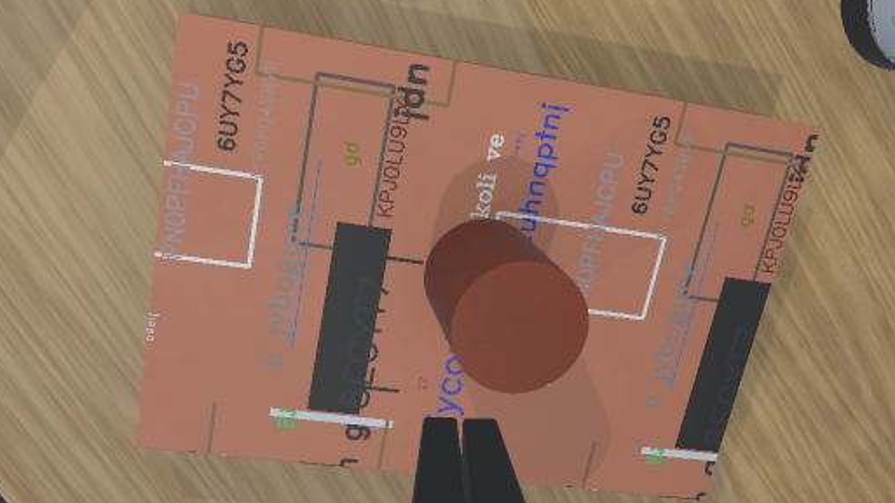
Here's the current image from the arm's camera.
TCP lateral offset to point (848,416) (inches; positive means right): +7
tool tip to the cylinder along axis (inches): 4
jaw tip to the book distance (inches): 6
